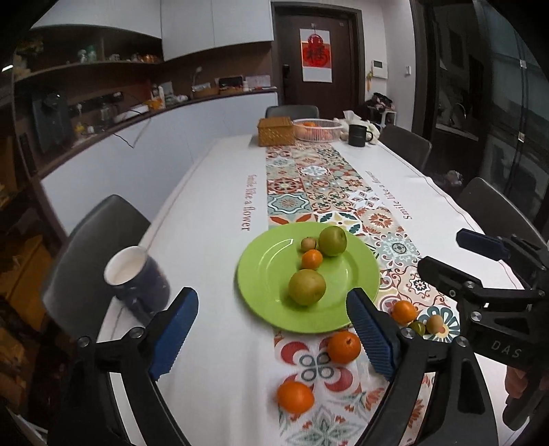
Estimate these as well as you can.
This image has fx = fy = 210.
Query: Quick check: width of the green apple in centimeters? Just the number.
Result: 4.9
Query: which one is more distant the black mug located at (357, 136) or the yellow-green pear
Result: black mug
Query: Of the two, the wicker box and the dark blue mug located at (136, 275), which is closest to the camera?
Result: dark blue mug
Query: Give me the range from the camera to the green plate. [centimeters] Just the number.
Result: 33.2
